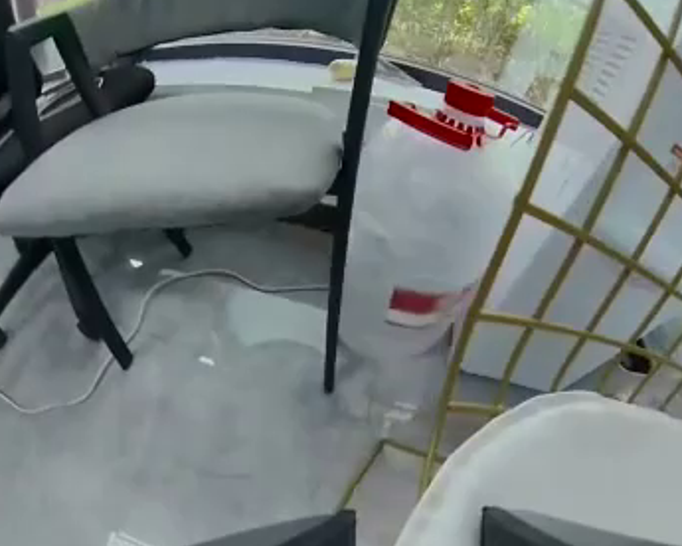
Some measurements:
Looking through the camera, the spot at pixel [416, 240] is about 430 mm away.
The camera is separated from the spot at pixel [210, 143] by 368 mm.
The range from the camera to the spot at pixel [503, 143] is 410 mm.
